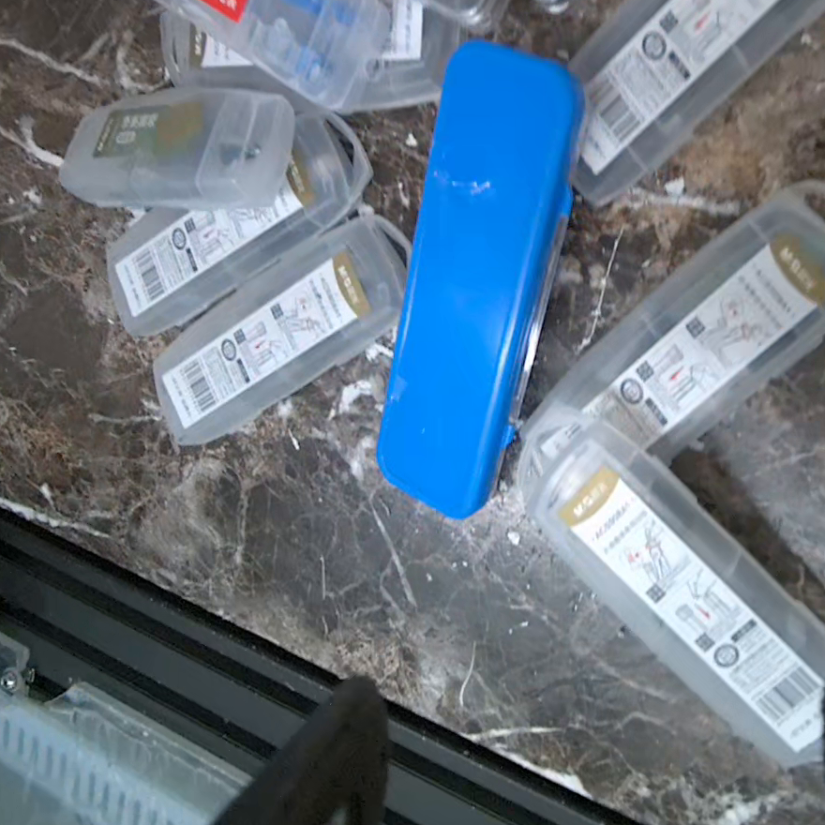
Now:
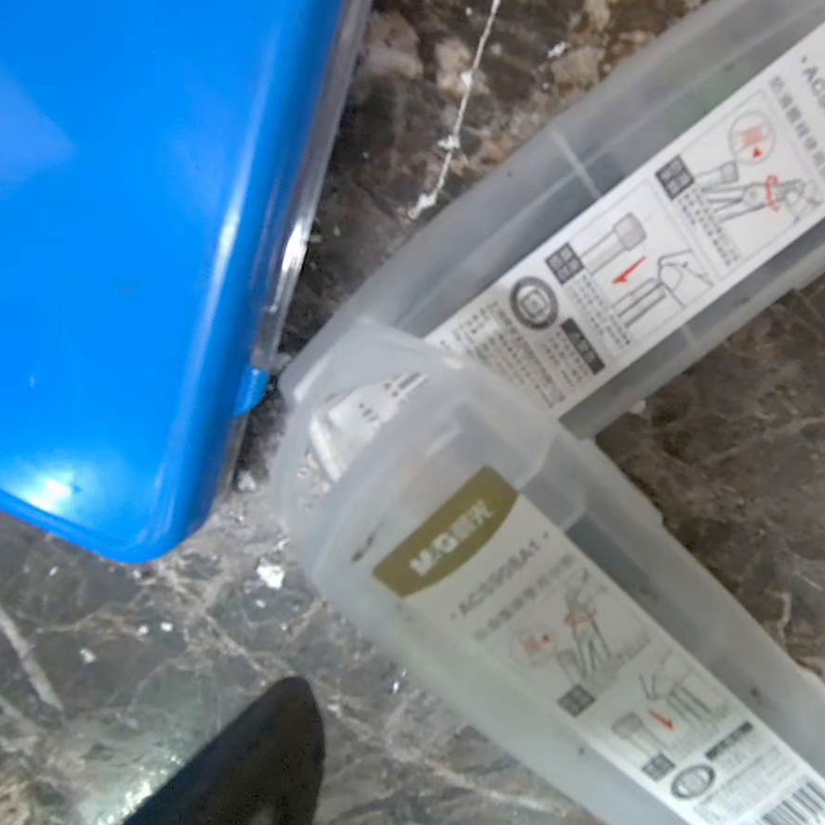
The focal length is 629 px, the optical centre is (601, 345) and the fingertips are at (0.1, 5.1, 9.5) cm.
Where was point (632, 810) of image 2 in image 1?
[695, 672]
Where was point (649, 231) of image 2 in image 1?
[684, 353]
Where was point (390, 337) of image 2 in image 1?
[566, 409]
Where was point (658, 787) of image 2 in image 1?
[706, 656]
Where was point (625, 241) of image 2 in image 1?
[673, 359]
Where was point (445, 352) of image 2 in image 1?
[590, 415]
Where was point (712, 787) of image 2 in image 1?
[738, 661]
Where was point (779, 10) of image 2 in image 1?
[741, 243]
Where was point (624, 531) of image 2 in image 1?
[674, 501]
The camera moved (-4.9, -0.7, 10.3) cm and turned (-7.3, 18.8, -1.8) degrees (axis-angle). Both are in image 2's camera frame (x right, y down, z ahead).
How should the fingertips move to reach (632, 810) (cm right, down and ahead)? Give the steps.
Same point in image 1: (695, 672)
Lens distortion: small
With the camera's turn undone = (695, 672) rotated by (7.3, -18.8, 1.8) degrees = (478, 577)
Shift in y = 577 - 810 = -233 px
Pixels from centre = 577 - 345 = 232 px
Depth = (focal length · move down - pixels from centre · move ahead) / shift = (629 · (-0.7) - 232 · 10.3) / (-233) = (-440.3 - 2389.6) / (-233) = -2829.9 / (-233) = 12.1 cm
Right of the camera ≈ 0.6 cm
Down from the camera ≈ 8.4 cm
Offset = (right, down, depth) - fingertips = (0.6, 8.4, 12.1) - (0.1, 5.1, 9.5) = (0.5, 3.3, 2.6) cm
Between the fingers? no
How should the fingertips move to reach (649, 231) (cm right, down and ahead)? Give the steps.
Same point in image 1: (684, 353)
Lens distortion: small
With the camera's turn undone = (684, 353) rotated by (7.3, -18.8, 1.8) degrees = (476, 271)
Shift in x = 476 - 649 = -173 px
Pixels from centre = 476 - 601 = -125 px
Depth = (focal length · move right - pixels from centre · move ahead) / shift = (629 · (-4.9) - (-125) · 10.3) / (-173) = (-3082.1 - (-1287.5)) / (-173) = -1794.6 / (-173) = 10.4 cm
Right of the camera ≈ 0.8 cm
Down from the camera ≈ -1.7 cm
Offset = (right, down, depth) - fingertips = (0.8, -1.7, 10.4) - (0.1, 5.1, 9.5) = (0.7, -6.8, 0.9) cm
Between the fingers? no
